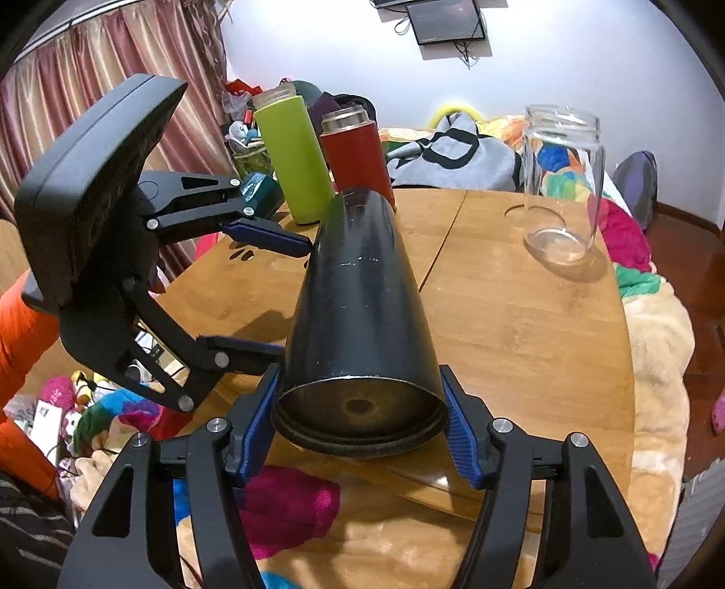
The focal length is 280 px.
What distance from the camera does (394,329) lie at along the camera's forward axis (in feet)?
0.30

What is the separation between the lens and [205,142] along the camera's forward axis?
5.173 ft

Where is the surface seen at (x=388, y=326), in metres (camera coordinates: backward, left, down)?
(-0.091, -0.011, 0.008)

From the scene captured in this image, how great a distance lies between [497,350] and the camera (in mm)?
148

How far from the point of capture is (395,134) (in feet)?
2.77

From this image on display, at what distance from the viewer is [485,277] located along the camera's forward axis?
0.641ft

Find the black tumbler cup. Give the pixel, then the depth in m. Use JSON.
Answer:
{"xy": [362, 313], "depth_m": 0.095}

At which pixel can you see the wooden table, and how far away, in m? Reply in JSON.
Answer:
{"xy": [520, 326], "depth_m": 0.155}

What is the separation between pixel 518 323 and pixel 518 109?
67.75 inches

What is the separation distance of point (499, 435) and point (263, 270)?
27.3 cm

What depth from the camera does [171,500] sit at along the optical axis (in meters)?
0.06

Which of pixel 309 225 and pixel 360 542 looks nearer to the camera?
pixel 360 542

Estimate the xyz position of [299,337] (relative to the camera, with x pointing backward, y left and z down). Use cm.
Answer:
(-9.8, 2.0, 1.3)

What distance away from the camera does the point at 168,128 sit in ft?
4.23

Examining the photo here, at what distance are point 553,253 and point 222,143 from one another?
7.450 feet

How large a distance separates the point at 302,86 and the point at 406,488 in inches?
84.73

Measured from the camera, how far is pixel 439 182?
439mm

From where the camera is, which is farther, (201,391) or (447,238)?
(447,238)

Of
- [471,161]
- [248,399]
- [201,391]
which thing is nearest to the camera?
[248,399]
